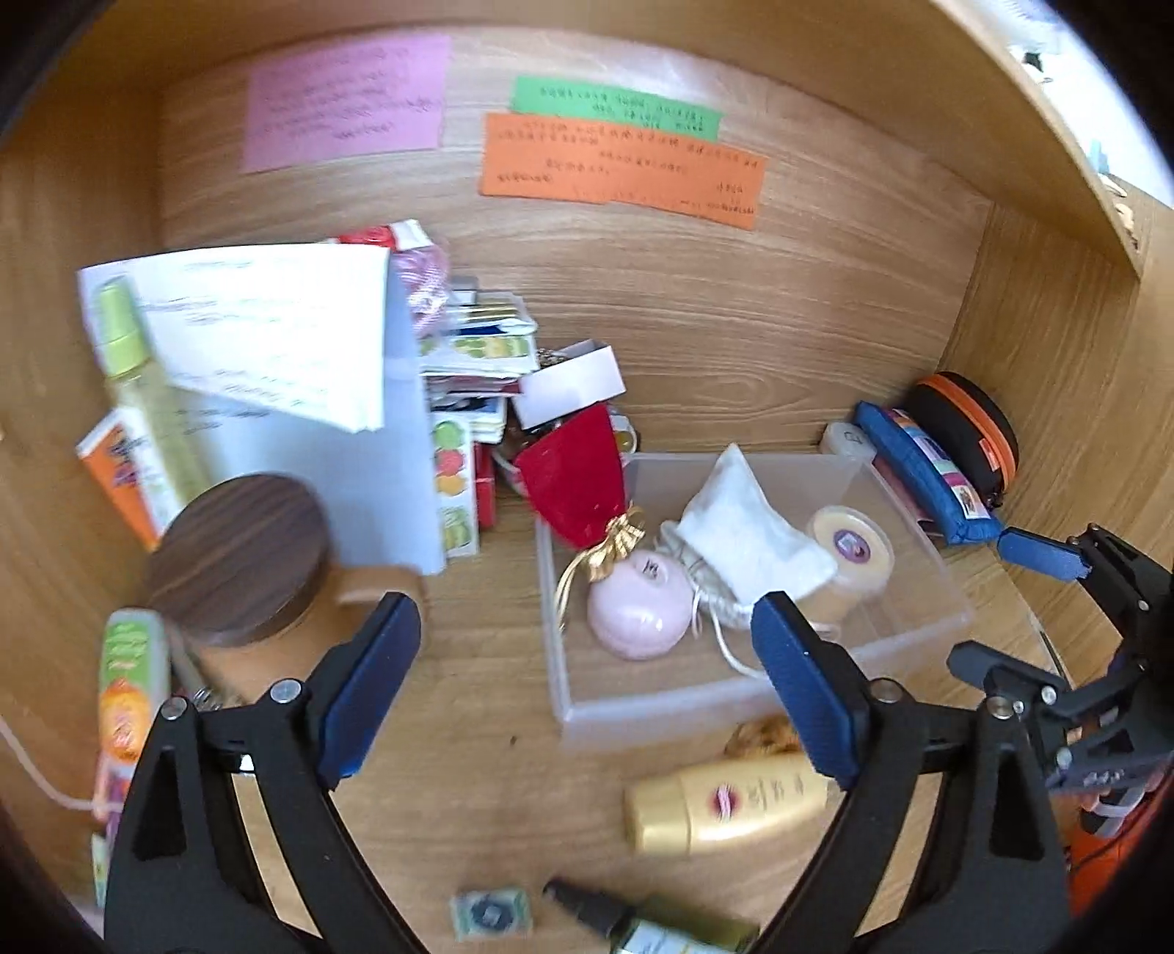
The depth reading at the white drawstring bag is twenty-four centimetres.
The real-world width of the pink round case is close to six centimetres.
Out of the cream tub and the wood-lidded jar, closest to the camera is the wood-lidded jar.
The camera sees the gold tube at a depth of sixteen centimetres.
